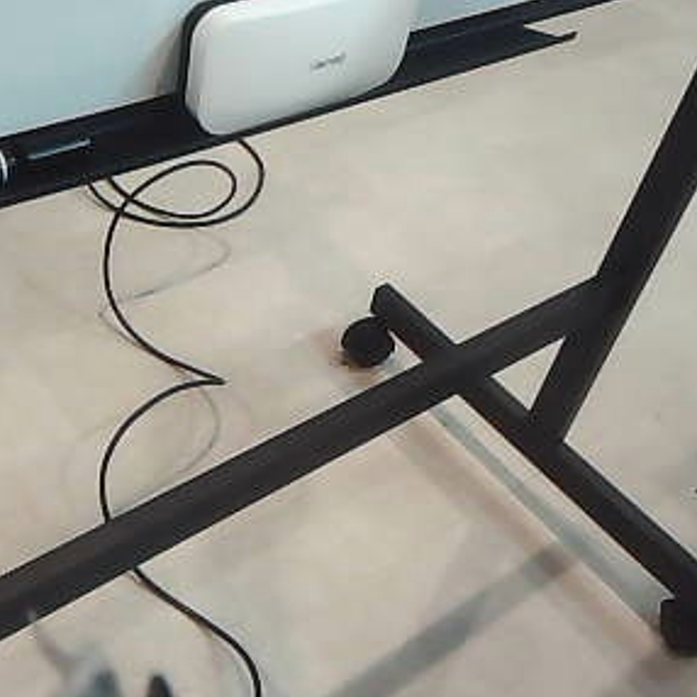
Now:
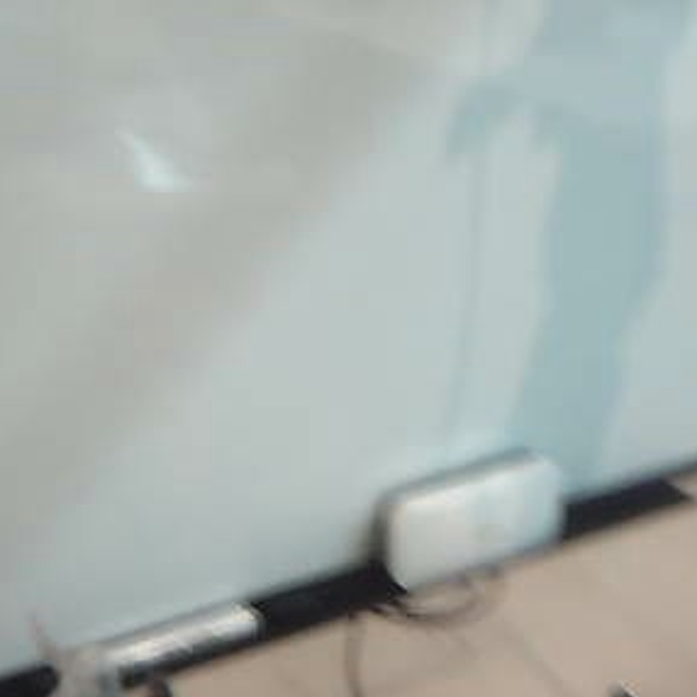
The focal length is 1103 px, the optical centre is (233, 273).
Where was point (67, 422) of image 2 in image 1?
out of view
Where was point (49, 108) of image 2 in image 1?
out of view
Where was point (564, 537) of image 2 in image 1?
[407, 78]
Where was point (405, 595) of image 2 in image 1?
[212, 144]
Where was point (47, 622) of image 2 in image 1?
out of view
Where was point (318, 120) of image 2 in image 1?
out of view
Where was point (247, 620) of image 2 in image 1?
out of view
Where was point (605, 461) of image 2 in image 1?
out of view
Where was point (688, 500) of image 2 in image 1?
[545, 42]
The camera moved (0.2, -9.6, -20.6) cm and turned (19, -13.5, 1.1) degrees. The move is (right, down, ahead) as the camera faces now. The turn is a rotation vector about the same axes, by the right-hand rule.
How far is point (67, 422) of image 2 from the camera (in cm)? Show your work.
In image 1: out of view, so can't triangulate
Estimated depth ≈ 57.3 cm
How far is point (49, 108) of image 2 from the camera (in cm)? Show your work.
In image 1: out of view, so can't triangulate
Estimated depth ≈ 50.7 cm
